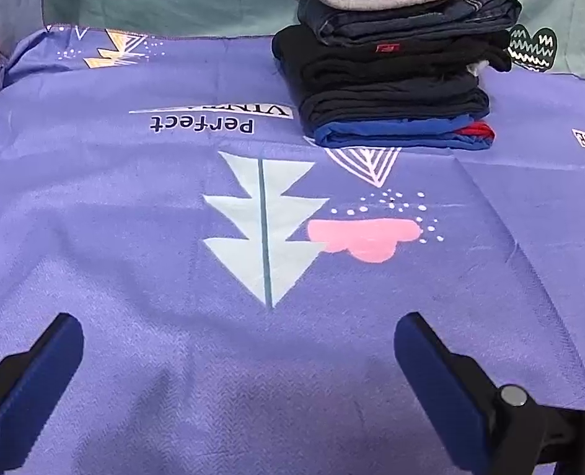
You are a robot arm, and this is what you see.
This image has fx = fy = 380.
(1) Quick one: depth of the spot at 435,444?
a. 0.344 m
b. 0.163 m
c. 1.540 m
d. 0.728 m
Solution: b
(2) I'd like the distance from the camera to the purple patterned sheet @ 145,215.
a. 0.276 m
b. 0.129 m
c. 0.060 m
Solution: a
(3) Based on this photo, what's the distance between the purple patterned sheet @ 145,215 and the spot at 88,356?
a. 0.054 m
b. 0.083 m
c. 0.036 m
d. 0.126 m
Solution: d
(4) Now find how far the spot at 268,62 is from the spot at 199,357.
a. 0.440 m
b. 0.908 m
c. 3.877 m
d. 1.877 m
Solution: a
